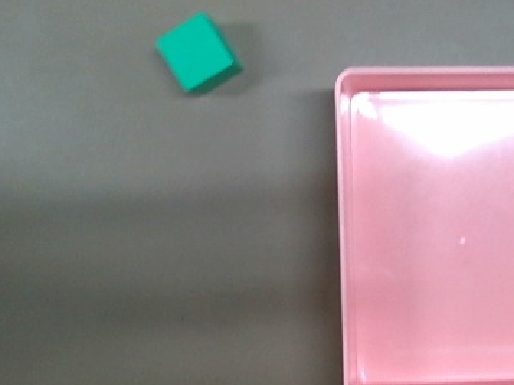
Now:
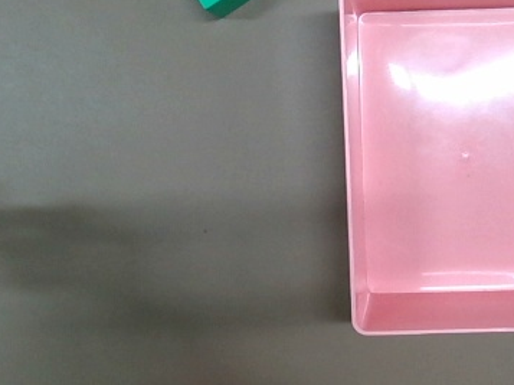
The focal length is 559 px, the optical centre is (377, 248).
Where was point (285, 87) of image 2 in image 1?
[272, 168]
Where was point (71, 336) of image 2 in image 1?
out of view
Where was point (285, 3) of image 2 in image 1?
[273, 81]
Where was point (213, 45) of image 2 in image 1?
[194, 123]
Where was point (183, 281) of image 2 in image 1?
[157, 373]
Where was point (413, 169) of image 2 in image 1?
[408, 255]
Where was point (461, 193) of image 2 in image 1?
[458, 280]
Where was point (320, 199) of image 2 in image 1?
[308, 286]
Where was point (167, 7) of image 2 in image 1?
[143, 83]
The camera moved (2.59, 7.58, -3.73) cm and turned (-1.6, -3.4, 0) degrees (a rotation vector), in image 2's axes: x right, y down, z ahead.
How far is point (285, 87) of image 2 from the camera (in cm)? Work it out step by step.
In image 1: (272, 168)
Lens distortion: small
Without the rotation = (272, 168) rotated by (1.6, 3.4, 0) degrees = (306, 153)
Parallax in y = 153 − 87 = 66 px
Pixels from centre = 153 − 248 = -95 px
Depth = (focal length × move down − pixels from centre × move ahead) ÷ parallax = (559 × 7.58 − (-95) × (-3.73)) ÷ 66 = (4237.22 − 354.35) ÷ 66 = 3882.87 ÷ 66 = 58.8 cm
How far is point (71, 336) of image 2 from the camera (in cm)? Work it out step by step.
In image 1: out of view, so can't triangulate
Depth ≈ 65.2 cm
